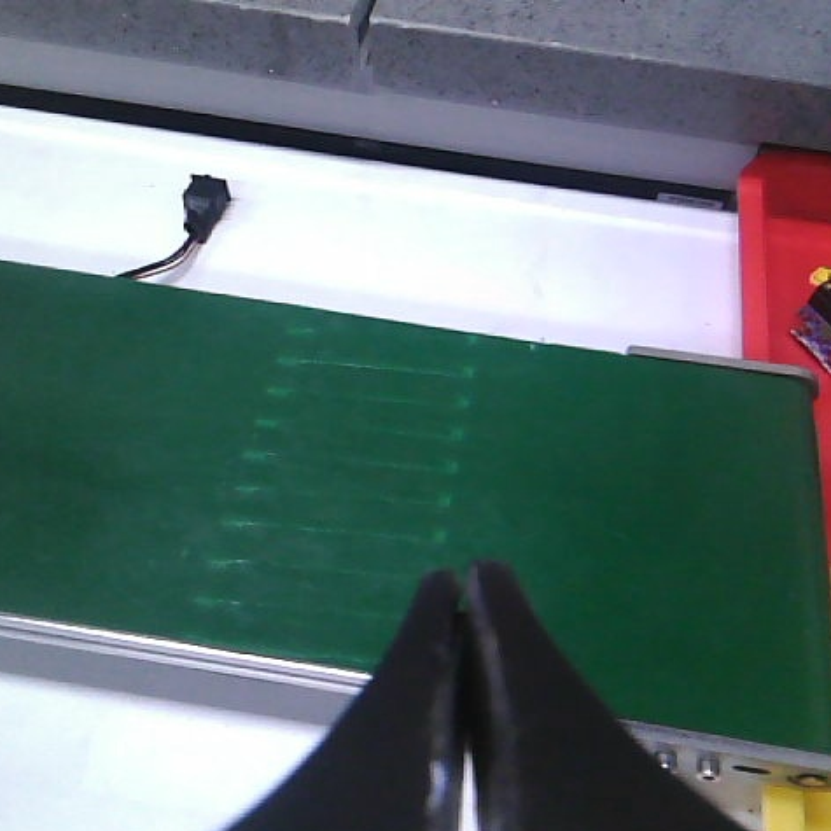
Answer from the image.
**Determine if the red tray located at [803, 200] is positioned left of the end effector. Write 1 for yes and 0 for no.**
0

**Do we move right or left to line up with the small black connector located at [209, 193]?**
left

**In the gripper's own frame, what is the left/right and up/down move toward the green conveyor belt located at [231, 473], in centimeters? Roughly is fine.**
left 9; down 7

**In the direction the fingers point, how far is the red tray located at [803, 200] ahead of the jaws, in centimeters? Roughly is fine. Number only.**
40

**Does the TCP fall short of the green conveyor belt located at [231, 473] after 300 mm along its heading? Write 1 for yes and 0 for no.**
0

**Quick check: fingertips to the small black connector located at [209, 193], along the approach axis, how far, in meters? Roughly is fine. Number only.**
0.40

